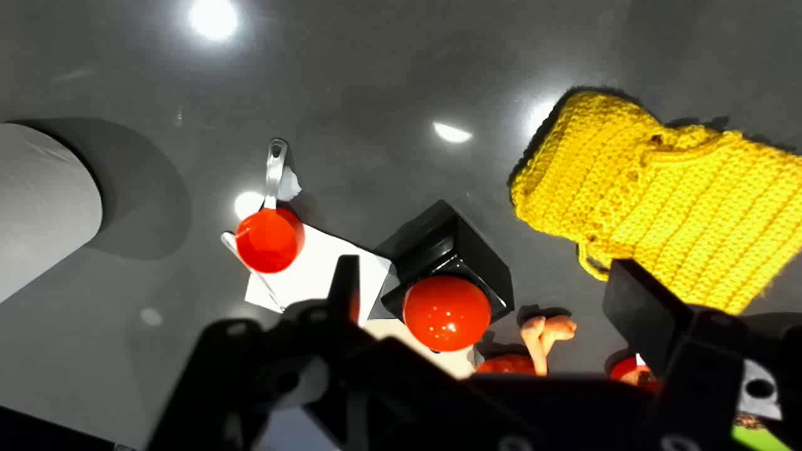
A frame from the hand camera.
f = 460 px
When the red dome seen at 447,313 is pulled away from the red measuring cup seen at 269,242, which side of the red dome seen at 447,313 goes first, left or right? Return JSON. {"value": "right"}
Reading this photo right to left, which comes first, the red measuring cup seen at 269,242 or the red dome seen at 447,313? Return JSON. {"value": "the red dome"}
